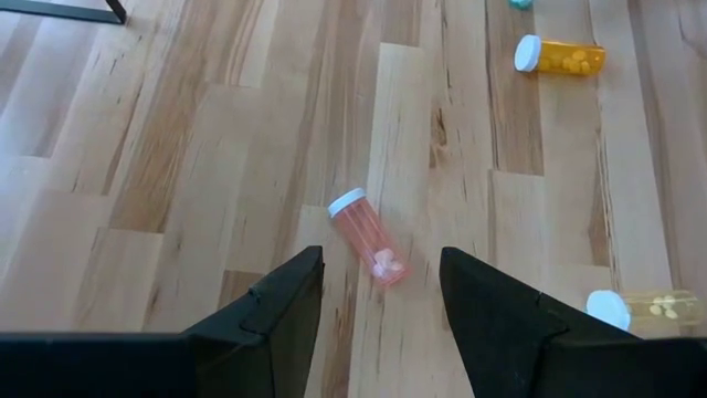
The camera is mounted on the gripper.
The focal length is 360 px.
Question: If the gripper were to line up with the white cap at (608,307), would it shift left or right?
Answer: Right

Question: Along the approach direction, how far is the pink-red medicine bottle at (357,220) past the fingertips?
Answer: 12.7cm

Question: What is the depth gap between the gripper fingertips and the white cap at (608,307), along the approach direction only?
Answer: 9.4cm

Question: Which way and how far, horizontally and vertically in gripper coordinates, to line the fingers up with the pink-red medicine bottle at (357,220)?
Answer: 1.0cm to the left, 3.9cm down

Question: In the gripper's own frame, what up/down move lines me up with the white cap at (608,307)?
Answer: 8.5cm down

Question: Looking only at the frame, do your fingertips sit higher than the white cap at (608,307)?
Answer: Yes

